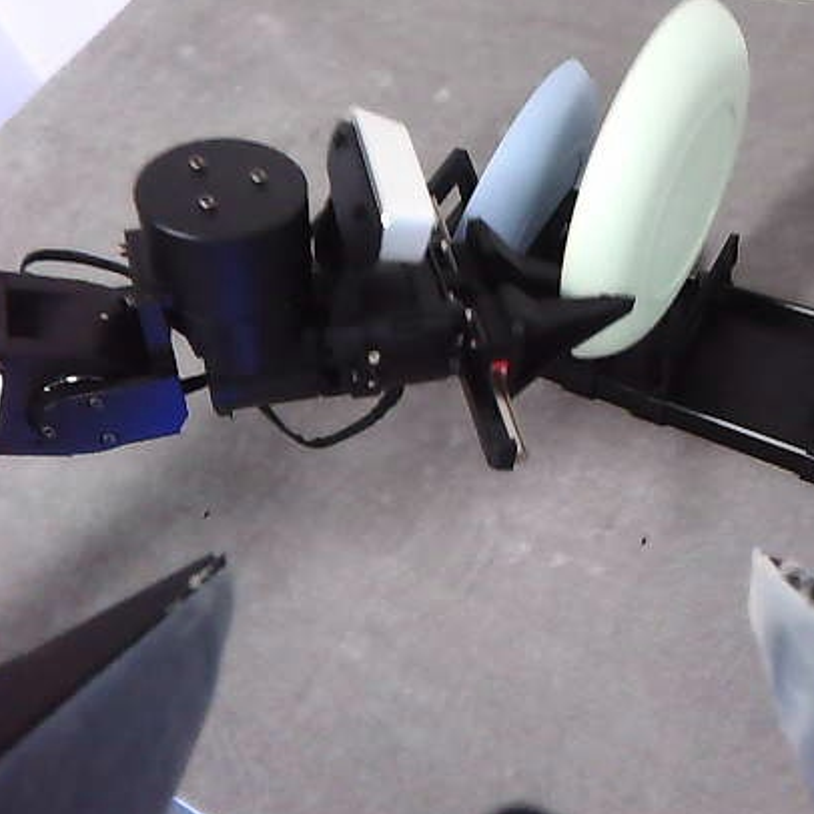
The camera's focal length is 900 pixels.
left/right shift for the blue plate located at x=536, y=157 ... 0.6 inches right.
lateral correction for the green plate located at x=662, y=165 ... Right.
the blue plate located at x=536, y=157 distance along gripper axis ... 15.7 inches.
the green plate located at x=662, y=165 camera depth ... 15.9 inches.
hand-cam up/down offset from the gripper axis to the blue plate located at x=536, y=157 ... 0.7 inches up.
